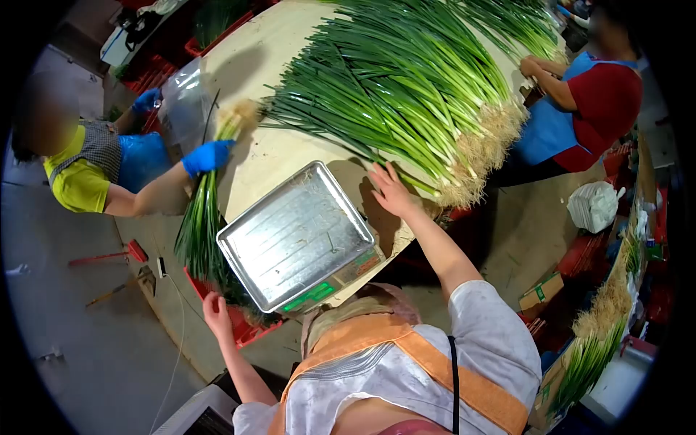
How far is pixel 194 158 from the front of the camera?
536mm

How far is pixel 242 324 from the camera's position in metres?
1.19

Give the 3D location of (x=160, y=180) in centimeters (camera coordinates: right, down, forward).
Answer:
(-51.3, -9.8, 46.9)

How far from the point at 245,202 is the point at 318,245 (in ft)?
0.99

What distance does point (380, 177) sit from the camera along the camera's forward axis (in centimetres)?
60.5

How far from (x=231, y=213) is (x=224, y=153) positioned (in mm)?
194

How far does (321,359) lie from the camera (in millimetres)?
261

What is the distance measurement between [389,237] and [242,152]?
540 millimetres

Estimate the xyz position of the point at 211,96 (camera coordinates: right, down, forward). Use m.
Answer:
(-0.538, -0.488, 0.702)

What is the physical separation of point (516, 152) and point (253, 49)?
1236mm

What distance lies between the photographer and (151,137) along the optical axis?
0.63 meters

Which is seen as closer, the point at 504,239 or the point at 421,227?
the point at 421,227

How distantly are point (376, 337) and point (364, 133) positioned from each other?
0.54 metres

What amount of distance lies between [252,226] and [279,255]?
0.323 ft

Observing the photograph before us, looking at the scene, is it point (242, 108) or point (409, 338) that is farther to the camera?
point (242, 108)

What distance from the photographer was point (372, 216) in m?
0.63

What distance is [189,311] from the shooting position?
1476 mm

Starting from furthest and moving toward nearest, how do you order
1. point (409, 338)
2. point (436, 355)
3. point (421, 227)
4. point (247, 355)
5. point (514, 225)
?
1. point (247, 355)
2. point (514, 225)
3. point (421, 227)
4. point (409, 338)
5. point (436, 355)

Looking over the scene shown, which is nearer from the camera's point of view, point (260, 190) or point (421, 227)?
point (421, 227)

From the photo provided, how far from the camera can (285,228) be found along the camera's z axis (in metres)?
0.53

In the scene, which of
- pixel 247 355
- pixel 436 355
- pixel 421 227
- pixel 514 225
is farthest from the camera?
pixel 247 355

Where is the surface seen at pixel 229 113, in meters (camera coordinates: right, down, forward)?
(-0.341, -0.305, 0.559)

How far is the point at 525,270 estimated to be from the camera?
1.31 m
